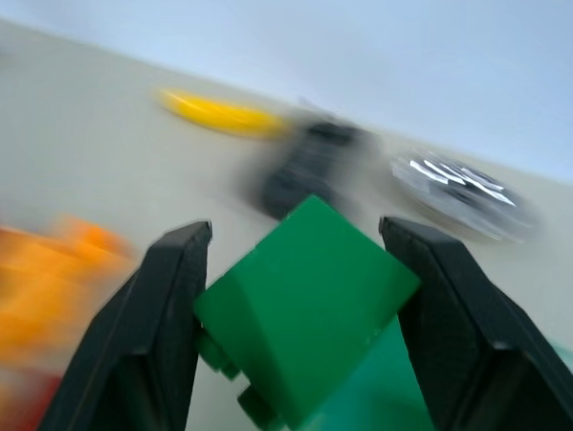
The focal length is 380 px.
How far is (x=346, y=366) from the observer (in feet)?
0.24

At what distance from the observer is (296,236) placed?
0.283 feet

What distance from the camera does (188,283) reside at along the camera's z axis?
76 mm

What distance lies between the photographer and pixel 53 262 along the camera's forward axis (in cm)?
23.2

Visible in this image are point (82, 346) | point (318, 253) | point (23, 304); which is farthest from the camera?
point (23, 304)

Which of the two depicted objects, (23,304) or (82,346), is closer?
(82,346)

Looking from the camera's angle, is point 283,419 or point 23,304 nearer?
point 283,419

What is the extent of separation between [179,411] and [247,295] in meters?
0.02

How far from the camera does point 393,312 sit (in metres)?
0.08

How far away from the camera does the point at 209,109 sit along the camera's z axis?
490 millimetres

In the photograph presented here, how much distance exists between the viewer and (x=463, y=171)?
0.49 m

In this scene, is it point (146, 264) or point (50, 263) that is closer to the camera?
point (146, 264)

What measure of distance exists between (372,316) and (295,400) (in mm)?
22

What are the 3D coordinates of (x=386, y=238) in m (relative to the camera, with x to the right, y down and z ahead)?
(0.027, 0.006, 0.103)

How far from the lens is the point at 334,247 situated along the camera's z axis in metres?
0.09

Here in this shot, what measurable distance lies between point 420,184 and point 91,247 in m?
0.36

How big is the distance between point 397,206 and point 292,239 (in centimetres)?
36.0

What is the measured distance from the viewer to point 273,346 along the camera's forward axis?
0.07 m

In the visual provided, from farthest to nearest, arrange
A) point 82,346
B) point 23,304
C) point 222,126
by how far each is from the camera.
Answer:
point 222,126
point 23,304
point 82,346

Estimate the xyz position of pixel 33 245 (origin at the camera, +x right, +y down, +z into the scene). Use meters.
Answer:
(-0.164, 0.020, 0.239)

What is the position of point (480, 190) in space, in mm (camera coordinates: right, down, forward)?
(241, -32, 471)

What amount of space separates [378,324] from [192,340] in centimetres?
3.8
